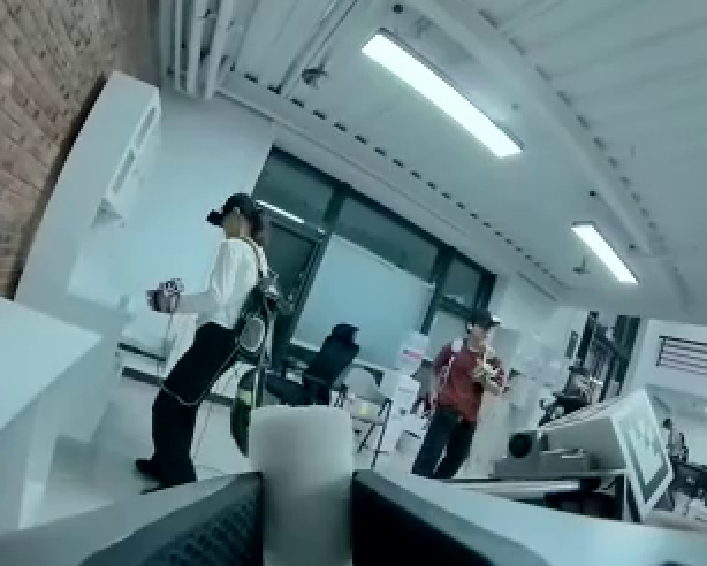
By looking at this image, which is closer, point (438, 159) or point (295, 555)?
point (295, 555)

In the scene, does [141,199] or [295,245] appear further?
[295,245]

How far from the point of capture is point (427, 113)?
2849 mm

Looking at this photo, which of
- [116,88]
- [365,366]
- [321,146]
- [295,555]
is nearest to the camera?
[295,555]

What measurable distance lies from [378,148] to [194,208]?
6.575ft

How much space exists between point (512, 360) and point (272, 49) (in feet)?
14.250

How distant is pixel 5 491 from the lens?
0.625 metres

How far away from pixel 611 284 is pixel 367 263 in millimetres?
3317

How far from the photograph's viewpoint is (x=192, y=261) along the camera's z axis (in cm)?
287.9

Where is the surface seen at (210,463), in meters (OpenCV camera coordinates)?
(-0.888, 1.154, 1.911)

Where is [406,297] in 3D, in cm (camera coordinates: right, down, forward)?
(68.0, 18.8, 444.3)

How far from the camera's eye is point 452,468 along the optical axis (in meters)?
2.823

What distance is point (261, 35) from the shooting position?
7.927ft

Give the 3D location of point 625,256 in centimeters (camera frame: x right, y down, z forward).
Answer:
(300.4, -32.2, 341.6)

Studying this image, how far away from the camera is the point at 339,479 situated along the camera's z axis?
95mm

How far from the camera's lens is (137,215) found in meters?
2.627

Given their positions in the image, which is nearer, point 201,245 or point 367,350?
point 201,245

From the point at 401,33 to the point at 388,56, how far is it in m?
0.457

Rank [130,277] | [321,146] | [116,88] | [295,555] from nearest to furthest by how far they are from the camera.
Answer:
1. [295,555]
2. [116,88]
3. [130,277]
4. [321,146]

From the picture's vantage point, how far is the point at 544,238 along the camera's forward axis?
13.413 feet

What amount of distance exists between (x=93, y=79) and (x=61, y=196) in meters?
0.655

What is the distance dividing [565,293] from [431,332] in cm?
215.7

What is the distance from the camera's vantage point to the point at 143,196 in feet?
8.708
